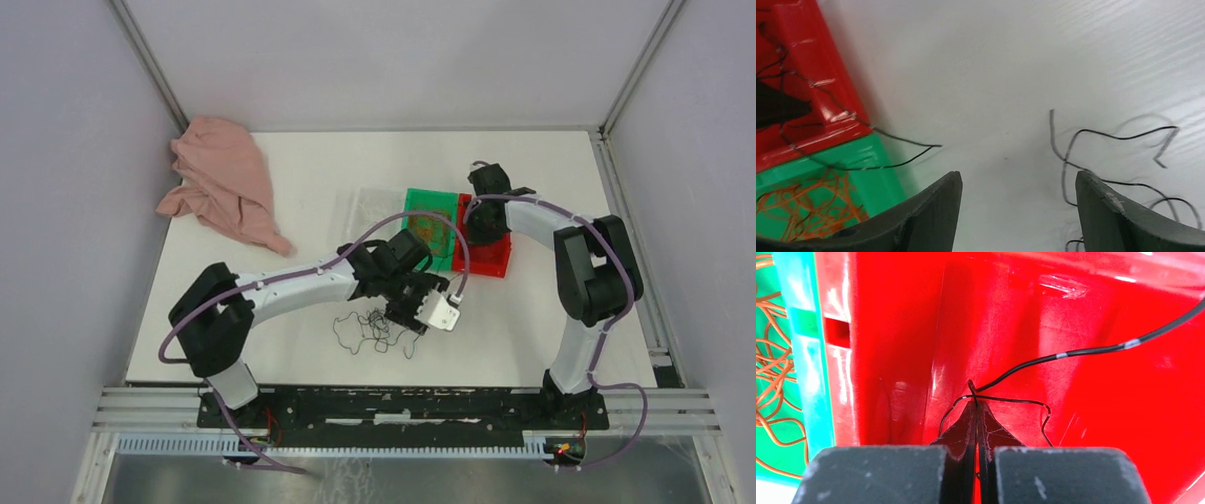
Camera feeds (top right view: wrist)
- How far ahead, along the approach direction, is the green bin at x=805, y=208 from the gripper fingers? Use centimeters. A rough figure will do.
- about 4 cm
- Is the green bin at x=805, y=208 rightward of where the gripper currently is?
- no
